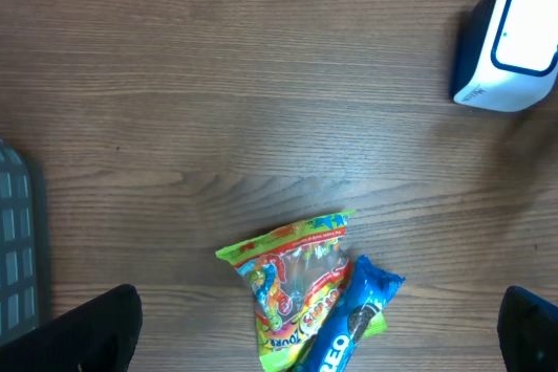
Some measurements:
Input: how much further does the gripper need to advance to be level with the white barcode scanner
Measure in centimeters.
Output: 30.2
Input: In the approach direction, what's the distance between the fingertips and the blue Oreo pack (centimeters)?
Output: 18.8
Input: Along the line the hand is pointing, how far ahead of the fingertips does the gummy bag near (291,263) lie (centimeters)?
Output: 19.1
